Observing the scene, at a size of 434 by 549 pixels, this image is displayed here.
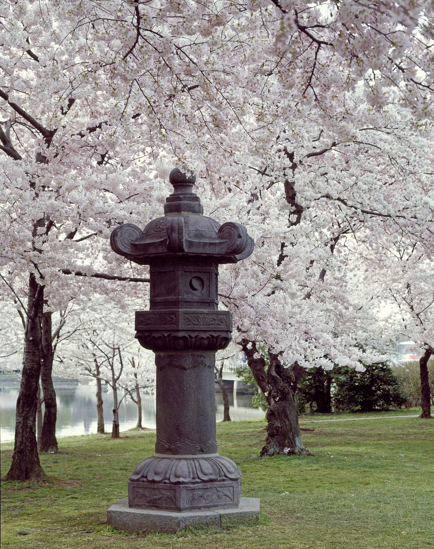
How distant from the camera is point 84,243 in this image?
11297mm

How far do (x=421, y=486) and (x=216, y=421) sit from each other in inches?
825

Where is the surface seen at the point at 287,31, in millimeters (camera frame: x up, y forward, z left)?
(1489, 3838, -430)

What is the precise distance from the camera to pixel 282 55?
4430mm

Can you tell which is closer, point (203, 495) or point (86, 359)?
point (203, 495)

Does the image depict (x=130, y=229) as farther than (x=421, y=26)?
Yes

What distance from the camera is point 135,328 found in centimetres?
634

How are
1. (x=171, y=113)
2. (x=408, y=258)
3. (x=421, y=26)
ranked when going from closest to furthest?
1. (x=421, y=26)
2. (x=171, y=113)
3. (x=408, y=258)

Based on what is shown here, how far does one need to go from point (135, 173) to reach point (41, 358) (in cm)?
499

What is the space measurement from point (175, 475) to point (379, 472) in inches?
232

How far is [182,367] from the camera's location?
610cm

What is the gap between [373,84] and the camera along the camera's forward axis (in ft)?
14.7

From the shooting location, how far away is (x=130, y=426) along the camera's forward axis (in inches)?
1101

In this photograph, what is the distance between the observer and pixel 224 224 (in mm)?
6289

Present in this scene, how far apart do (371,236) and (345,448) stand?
15.5ft

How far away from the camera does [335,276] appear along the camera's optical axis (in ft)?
57.0

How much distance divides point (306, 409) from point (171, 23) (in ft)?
72.1

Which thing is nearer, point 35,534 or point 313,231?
point 35,534

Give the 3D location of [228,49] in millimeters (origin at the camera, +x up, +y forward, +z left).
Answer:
(2224, 6191, -117)

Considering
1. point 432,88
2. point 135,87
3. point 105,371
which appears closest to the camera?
point 432,88

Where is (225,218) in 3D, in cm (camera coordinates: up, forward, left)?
(87, 971, -13)

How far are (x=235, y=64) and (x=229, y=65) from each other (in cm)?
16

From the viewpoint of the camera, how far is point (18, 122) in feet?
37.8
